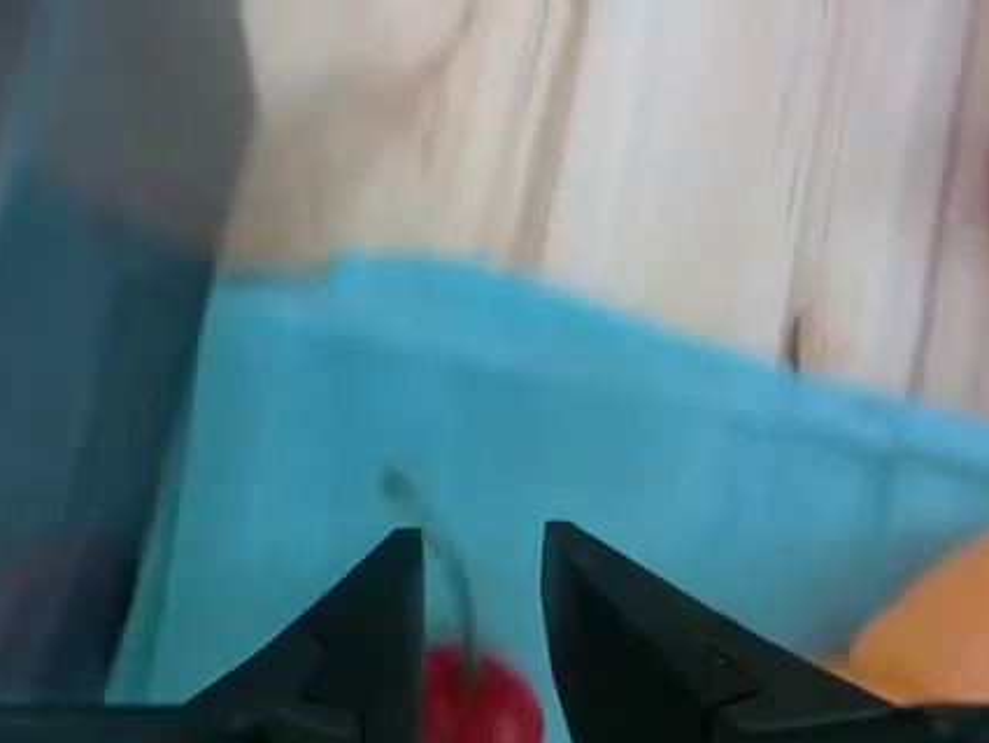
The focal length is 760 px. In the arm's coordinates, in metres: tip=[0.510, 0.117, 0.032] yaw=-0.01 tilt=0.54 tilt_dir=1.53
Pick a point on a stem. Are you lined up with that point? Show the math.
Stem: at (452, 574)
Spot straight below the gripper: (471, 559)
Gap right in the image ≈ -0.003 m
Gap up in the image ≈ -0.002 m
Image right, in the arm's axes = (cos(yaw), sin(yaw)) = (cos(-0.01), sin(-0.01)) = (1.000, -0.010)
Image up, in the arm's axes = (-sin(yaw), cos(yaw)) = (0.010, 1.000)
Move = gap right · image right + gap up · image up = -0.003 · (1.000, -0.010) + (-0.002) · (0.010, 1.000) = (-0.003, -0.002) m
Goal = tip + move = (0.510, 0.117) + (-0.003, -0.002) = (0.507, 0.115) m
Length of the move = √((-0.003)² + (-0.002)²) = 0.004 m
Lined up (within 0.02 m)? 0.004 < 0.02, so yes
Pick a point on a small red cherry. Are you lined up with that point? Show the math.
Small red cherry: at (478, 713)
Spot straight below the gripper: (471, 559)
Gap right in the image ≈ 0.000 m
Gap up in the image ≈ -0.023 m
Image right, in the arm's axes = (cos(yaw), sin(yaw)) = (cos(-0.01), sin(-0.01)) = (1.000, -0.010)
Image up, in the arm's axes = (-sin(yaw), cos(yaw)) = (0.010, 1.000)
Move = gap right · image right + gap up · image up = 0.000 · (1.000, -0.010) + (-0.023) · (0.010, 1.000) = (0.000, -0.023) m
Goal = tip + move = (0.510, 0.117) + (0.000, -0.023) = (0.510, 0.094) m
Length of the move = √(0.000² + (-0.023)²) = 0.023 m
Lined up (within 0.02 m)? 0.023 ≥ 0.02, so no
